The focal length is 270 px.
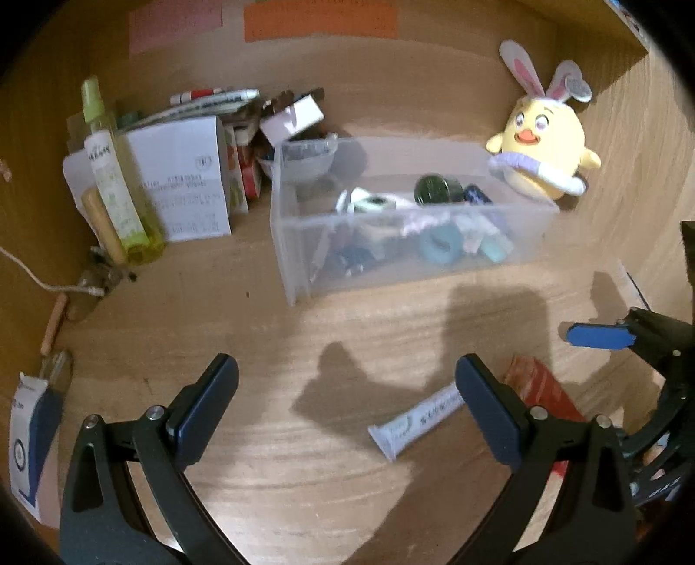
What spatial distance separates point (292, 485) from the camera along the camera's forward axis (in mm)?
116

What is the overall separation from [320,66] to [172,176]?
243mm

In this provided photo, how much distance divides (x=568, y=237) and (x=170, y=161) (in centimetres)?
50.6

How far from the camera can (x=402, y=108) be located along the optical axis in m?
0.340

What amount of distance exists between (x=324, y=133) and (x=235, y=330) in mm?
284

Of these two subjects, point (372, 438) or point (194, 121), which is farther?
point (194, 121)

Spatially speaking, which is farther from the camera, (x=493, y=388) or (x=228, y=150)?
(x=228, y=150)

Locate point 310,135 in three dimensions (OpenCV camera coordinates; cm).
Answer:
(-4.7, -18.7, 30.7)

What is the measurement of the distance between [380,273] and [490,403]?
14.5 centimetres

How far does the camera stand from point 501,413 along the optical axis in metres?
0.066

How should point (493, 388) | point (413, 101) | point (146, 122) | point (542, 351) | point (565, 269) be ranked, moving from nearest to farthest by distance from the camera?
point (493, 388)
point (542, 351)
point (146, 122)
point (565, 269)
point (413, 101)

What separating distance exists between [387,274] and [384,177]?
15.8 cm

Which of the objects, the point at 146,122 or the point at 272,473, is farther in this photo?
the point at 146,122

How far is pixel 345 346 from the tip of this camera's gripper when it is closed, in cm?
5.3

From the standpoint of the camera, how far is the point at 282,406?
15.2cm

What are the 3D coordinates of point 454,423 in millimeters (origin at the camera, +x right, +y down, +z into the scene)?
(68, 90, 142)

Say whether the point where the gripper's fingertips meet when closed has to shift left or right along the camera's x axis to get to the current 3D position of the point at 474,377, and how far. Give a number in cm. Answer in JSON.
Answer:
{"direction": "right", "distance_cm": 4.9}

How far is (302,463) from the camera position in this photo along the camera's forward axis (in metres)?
0.127

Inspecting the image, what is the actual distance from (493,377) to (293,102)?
325 mm

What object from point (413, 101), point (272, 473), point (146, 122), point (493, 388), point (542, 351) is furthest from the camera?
point (413, 101)

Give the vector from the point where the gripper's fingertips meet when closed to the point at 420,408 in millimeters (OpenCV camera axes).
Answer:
(43, 40, 8)

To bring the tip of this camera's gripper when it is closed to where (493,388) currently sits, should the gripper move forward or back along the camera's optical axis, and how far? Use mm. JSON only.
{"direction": "back", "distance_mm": 53}

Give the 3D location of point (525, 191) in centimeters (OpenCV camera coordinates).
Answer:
(19.1, -9.6, 22.8)

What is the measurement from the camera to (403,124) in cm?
36.0

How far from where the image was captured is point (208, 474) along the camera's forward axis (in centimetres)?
11.4

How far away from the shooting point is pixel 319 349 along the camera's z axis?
0.181 metres

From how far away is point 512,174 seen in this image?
242 millimetres
